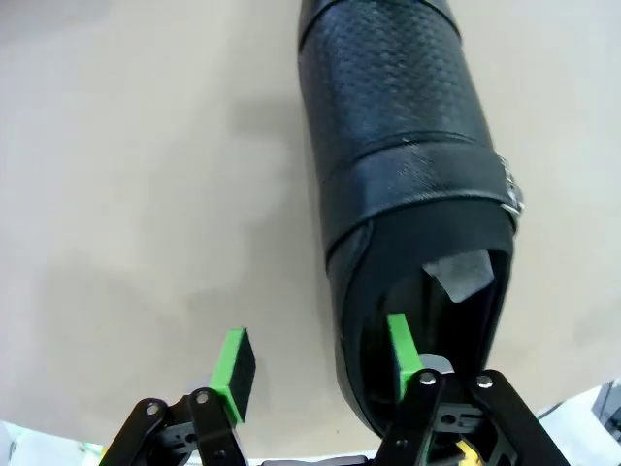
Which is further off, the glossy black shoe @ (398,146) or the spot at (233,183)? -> spot at (233,183)
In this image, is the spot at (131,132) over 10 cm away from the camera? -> Yes
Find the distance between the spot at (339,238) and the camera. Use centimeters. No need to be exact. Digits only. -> 12
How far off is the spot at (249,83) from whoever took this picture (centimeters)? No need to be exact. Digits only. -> 17
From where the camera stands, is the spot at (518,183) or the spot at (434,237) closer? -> spot at (434,237)
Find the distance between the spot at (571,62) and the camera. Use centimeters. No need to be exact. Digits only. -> 18
